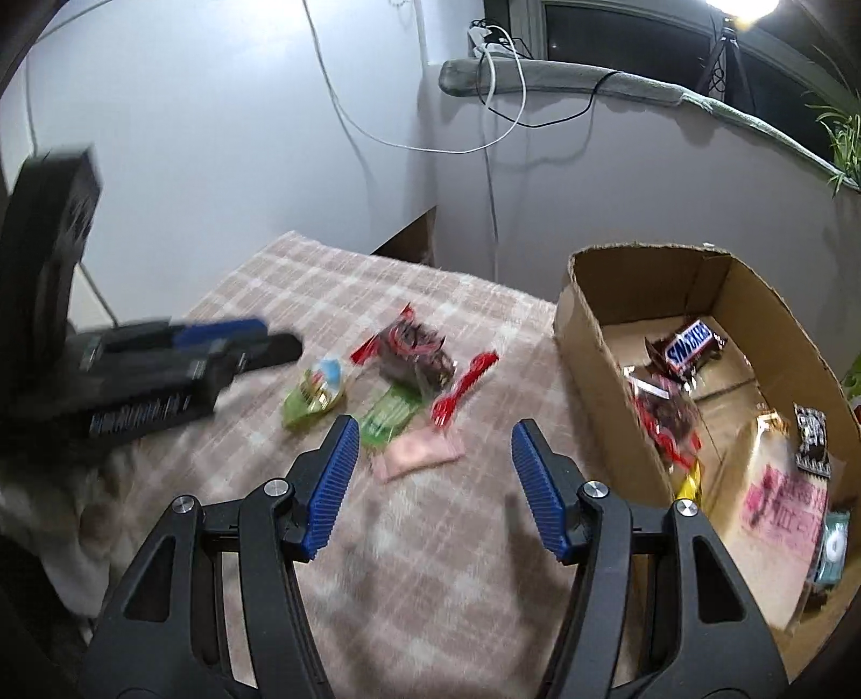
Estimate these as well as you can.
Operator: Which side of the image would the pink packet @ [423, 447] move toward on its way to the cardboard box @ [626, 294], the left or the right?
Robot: right
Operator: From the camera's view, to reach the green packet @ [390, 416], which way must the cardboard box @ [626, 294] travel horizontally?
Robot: left
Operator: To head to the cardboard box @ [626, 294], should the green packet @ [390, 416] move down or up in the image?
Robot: up
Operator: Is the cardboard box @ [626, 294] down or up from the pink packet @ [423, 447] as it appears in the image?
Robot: up
